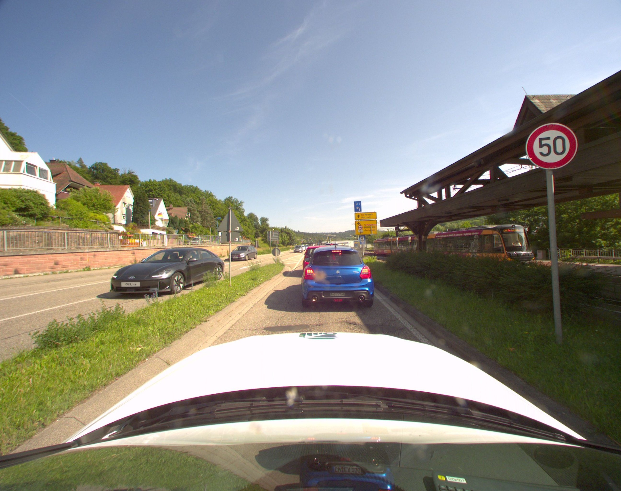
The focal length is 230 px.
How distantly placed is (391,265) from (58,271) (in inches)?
711

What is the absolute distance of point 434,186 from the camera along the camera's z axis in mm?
11199

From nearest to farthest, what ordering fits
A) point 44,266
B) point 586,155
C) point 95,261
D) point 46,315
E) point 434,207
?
point 586,155 < point 46,315 < point 434,207 < point 44,266 < point 95,261

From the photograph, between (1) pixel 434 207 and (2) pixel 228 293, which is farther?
(1) pixel 434 207

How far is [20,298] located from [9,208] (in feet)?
49.5

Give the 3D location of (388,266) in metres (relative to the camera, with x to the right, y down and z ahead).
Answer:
(3.76, 1.14, 11.86)

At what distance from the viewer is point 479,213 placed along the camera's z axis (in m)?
10.1

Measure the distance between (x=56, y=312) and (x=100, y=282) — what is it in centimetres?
601

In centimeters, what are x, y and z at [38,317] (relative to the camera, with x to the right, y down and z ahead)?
(-619, 163, 521)

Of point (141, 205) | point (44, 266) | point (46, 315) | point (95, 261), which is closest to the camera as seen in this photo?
point (46, 315)

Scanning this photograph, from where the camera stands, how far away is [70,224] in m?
20.3

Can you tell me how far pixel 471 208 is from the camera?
8.13 m

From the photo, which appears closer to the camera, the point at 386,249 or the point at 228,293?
the point at 228,293

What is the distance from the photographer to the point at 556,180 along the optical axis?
4.43 metres

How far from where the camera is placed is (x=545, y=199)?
274 inches

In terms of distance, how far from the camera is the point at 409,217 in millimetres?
10825

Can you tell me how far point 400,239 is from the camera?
37.1m

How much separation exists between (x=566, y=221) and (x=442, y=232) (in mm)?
10746

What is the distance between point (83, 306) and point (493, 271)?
1014 centimetres

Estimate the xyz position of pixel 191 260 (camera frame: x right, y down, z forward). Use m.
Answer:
(-4.56, 0.60, 8.60)

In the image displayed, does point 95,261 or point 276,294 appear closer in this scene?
point 276,294

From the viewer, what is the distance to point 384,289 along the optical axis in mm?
7056

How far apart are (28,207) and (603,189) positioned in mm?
29944
